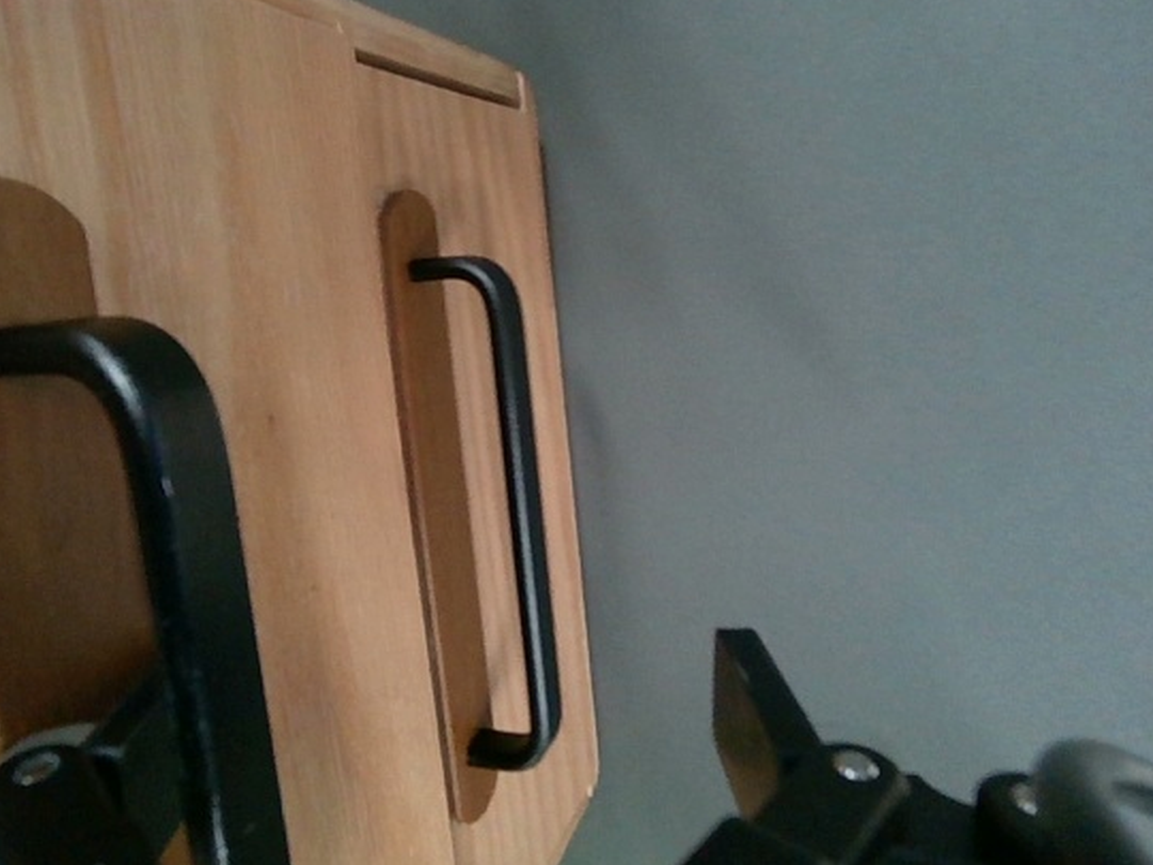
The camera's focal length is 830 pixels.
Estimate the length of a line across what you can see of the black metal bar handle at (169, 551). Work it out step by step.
Real size ≈ 8.0 cm
Edges: (72, 321), (283, 820)
Size in pixels = sqrt((283 - 72)^2 + (820 - 321)^2) = 542 px
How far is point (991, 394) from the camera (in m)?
0.308
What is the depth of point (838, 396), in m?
0.330
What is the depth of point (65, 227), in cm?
13.8
